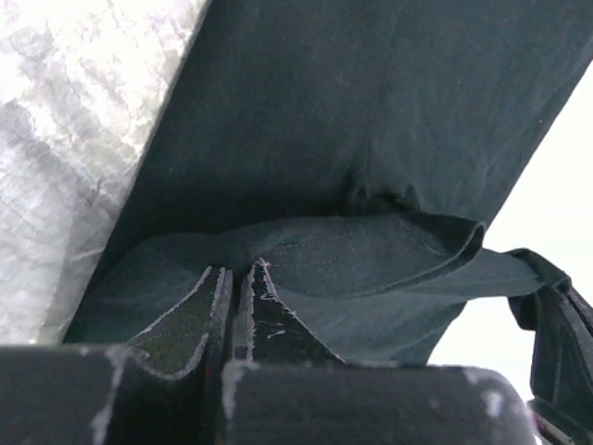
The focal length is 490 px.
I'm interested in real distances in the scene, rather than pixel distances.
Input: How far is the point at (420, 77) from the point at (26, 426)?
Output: 25.0 cm
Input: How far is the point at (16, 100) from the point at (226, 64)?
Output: 7.3 cm
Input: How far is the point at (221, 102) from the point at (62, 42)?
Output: 6.1 cm
